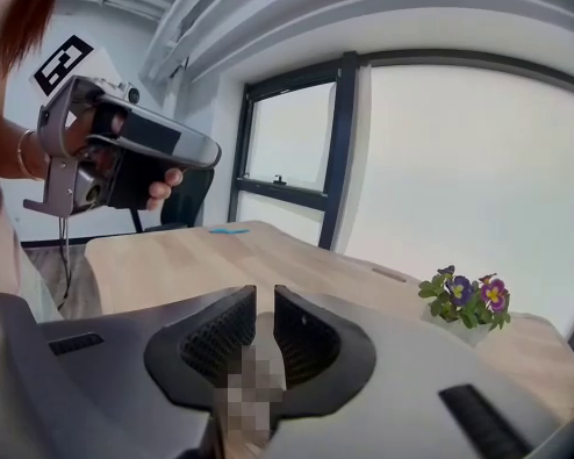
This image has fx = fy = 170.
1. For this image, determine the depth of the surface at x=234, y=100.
Roughly 115.6 centimetres
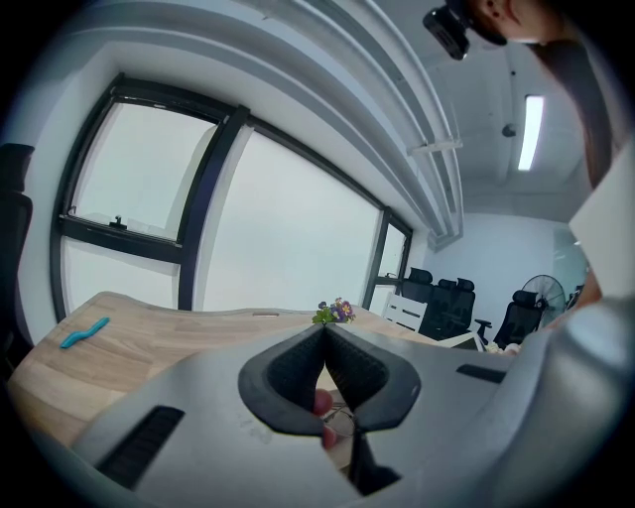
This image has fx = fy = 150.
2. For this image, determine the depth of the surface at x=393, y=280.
Roughly 196.2 centimetres
